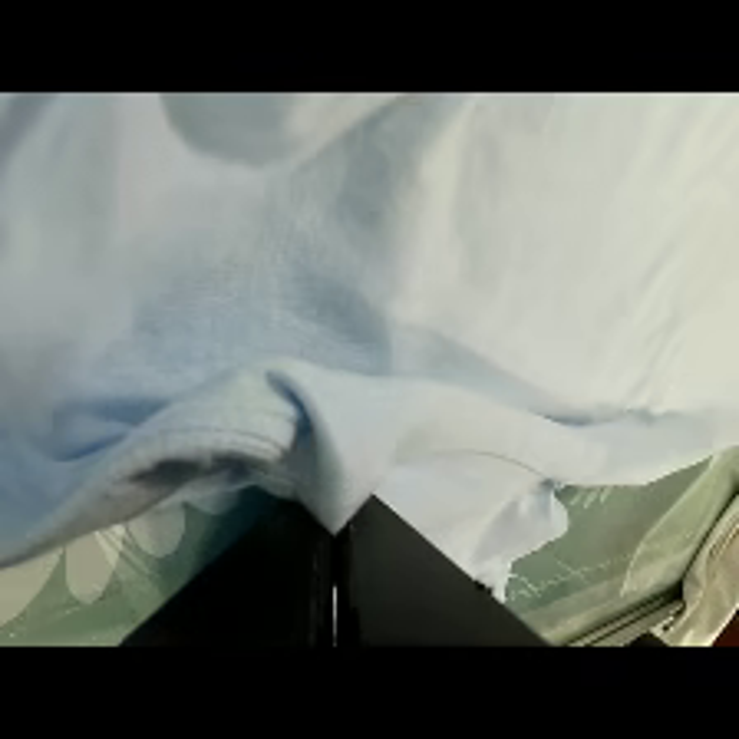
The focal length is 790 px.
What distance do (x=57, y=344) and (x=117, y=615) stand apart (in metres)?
0.087

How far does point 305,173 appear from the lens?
0.575 feet

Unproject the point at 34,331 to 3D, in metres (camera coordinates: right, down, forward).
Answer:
(-0.057, -0.009, 0.145)

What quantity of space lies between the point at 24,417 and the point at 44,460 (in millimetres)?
11

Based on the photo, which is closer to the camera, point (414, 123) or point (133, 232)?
point (133, 232)

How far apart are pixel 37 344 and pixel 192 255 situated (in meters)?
0.037

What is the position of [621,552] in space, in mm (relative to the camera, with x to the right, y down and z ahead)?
(183, 112, 521)

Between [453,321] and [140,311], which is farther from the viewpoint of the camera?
[453,321]

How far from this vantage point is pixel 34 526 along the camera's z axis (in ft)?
0.531

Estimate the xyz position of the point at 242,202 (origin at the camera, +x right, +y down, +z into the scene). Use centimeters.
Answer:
(-2.1, -3.8, 16.8)

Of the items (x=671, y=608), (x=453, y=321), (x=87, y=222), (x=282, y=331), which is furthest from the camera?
(x=671, y=608)

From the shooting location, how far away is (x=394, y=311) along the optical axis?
0.205 meters

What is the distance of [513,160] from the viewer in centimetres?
22.1

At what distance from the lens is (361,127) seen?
0.589 feet

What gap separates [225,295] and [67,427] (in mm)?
44

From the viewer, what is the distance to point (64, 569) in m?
0.186

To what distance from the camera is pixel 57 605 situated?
189 mm

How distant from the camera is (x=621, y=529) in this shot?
0.494 metres

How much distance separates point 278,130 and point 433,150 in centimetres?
4.6

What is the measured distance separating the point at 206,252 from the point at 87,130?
38 mm

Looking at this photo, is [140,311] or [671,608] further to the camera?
[671,608]

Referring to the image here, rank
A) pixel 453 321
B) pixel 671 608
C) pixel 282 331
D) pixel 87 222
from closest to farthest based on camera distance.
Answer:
pixel 87 222 → pixel 282 331 → pixel 453 321 → pixel 671 608

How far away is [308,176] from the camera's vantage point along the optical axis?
17.6 centimetres
